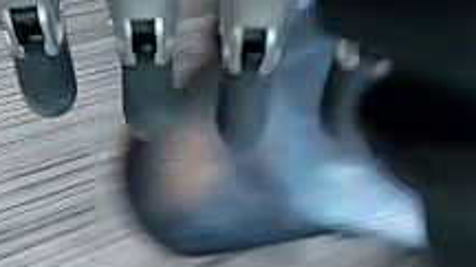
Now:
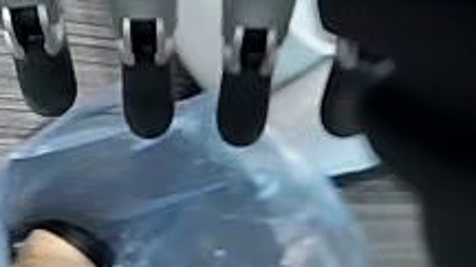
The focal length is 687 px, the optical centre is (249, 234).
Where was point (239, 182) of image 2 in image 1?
hidden
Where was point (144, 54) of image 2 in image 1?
on the gripper
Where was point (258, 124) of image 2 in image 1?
on the gripper
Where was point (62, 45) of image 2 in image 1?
on the gripper
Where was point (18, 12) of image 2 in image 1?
on the gripper
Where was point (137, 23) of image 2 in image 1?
on the gripper
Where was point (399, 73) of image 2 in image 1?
on the gripper
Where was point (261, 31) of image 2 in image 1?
on the gripper
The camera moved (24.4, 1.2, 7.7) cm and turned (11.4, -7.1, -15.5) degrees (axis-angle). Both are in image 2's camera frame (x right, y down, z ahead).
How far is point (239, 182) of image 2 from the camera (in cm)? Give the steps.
In image 1: hidden, so can't triangulate
Estimated depth ≈ 54.7 cm
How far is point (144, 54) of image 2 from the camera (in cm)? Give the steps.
In image 1: it moves with the camera, so can't triangulate
Estimated depth ≈ 17.4 cm
